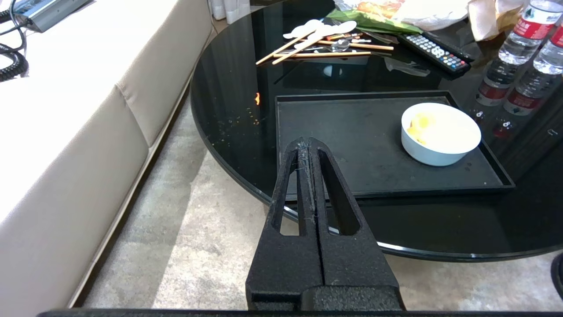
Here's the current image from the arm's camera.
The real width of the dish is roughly 12.4 cm.
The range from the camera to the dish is 51.2 cm.
